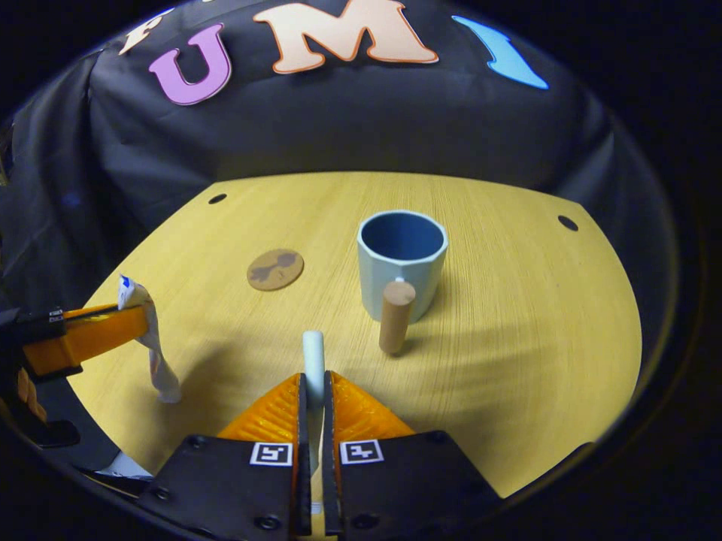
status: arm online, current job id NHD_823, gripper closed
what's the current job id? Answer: NHD_823
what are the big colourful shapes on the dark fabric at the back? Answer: cut-out letters
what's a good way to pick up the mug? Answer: grip it by its handle
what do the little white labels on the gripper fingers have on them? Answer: they have black square marker patterns printed on them.
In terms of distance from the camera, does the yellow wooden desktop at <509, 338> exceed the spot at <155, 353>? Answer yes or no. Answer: yes
